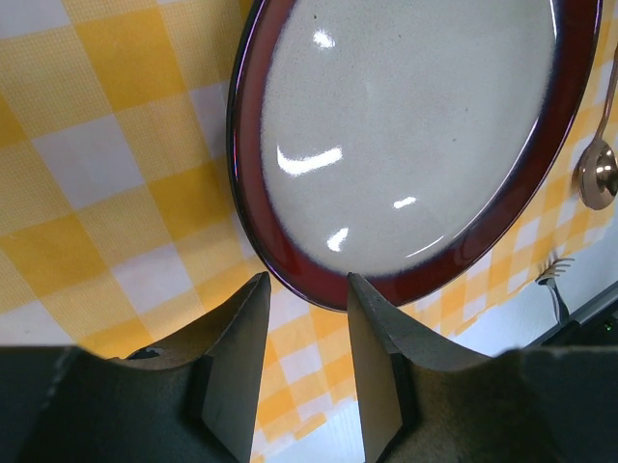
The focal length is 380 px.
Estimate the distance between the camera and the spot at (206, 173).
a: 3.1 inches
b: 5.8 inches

b

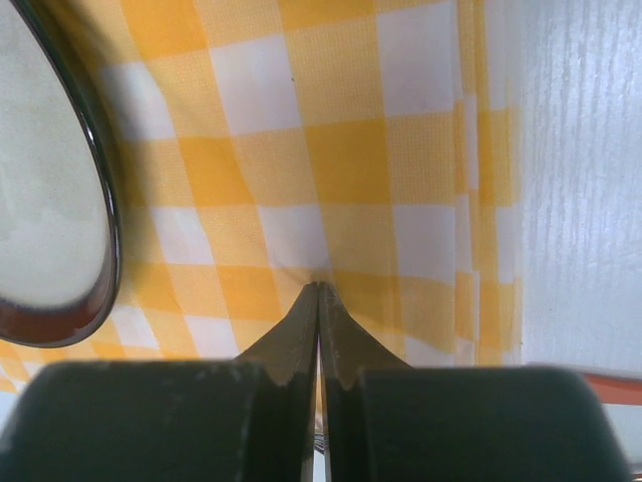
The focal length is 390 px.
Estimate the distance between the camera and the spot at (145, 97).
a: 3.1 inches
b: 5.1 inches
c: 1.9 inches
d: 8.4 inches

b

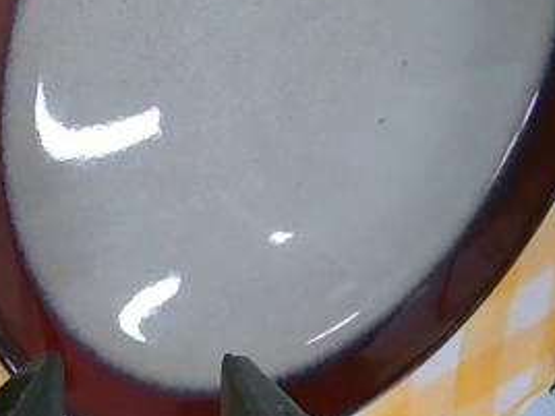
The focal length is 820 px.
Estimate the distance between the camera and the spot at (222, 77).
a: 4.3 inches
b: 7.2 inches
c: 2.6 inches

b

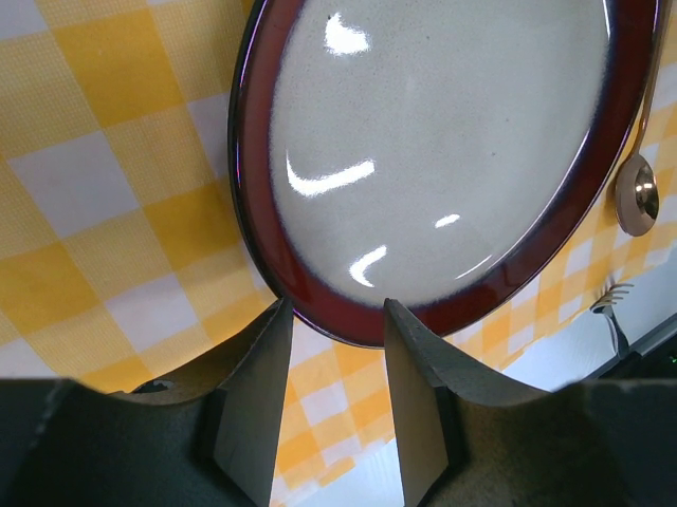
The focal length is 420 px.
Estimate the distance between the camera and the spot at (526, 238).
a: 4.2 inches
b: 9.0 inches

b

